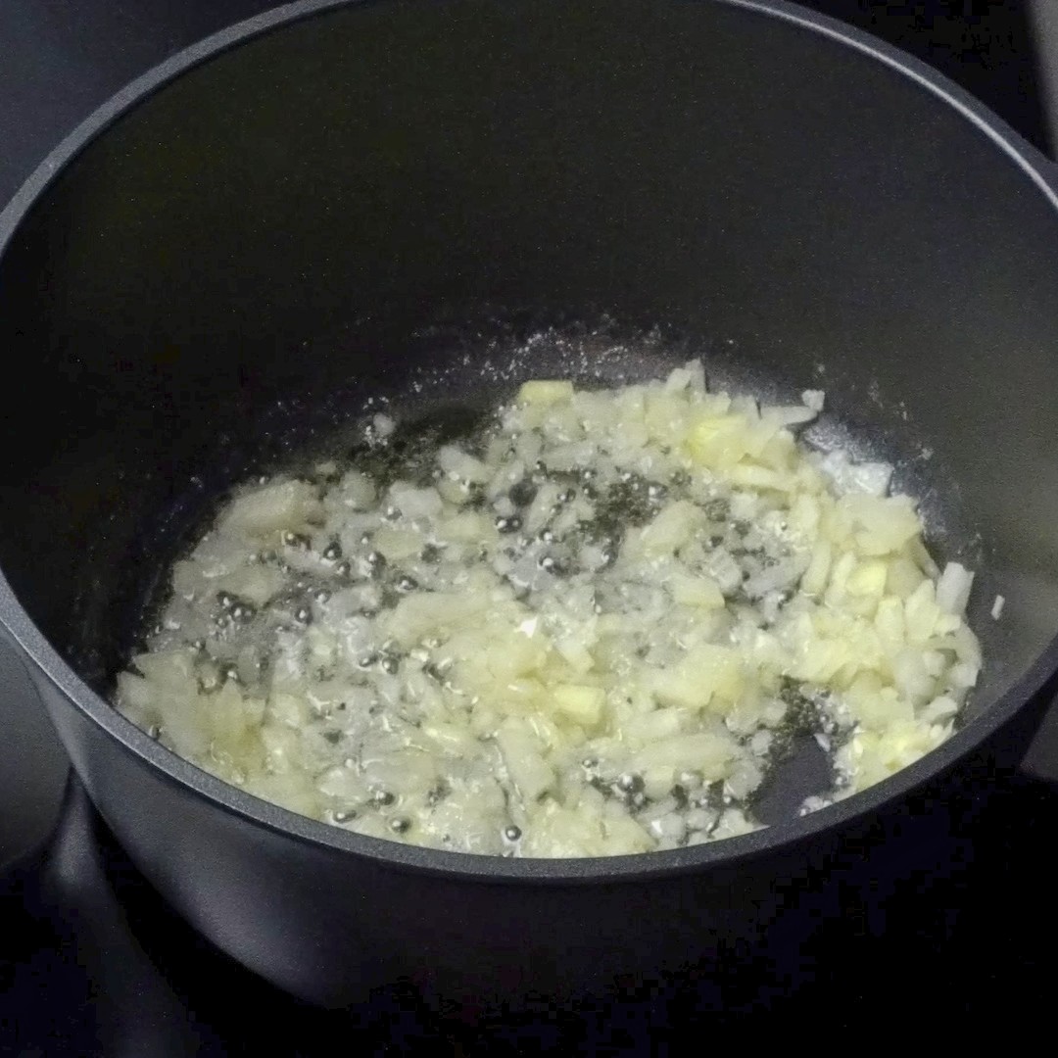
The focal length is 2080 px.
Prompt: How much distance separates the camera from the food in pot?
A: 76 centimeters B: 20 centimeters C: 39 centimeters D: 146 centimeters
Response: C

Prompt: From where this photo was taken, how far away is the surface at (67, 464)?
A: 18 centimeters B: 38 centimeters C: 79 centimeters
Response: B

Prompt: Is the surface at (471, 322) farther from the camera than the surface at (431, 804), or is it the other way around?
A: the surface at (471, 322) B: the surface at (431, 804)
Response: A

